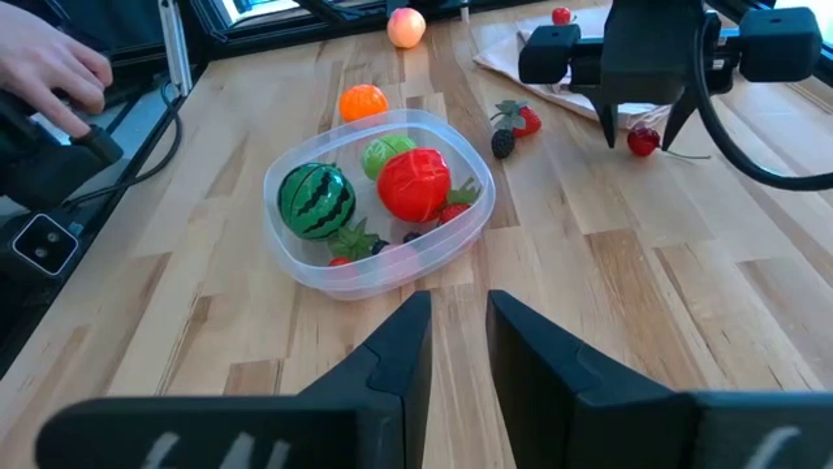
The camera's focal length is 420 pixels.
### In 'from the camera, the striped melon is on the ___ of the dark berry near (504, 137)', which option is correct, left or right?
left

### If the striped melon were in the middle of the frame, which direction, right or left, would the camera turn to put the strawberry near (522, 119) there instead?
right

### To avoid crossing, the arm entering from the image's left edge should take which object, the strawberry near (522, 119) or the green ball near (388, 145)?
the green ball

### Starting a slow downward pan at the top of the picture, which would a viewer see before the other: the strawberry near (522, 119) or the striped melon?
the strawberry

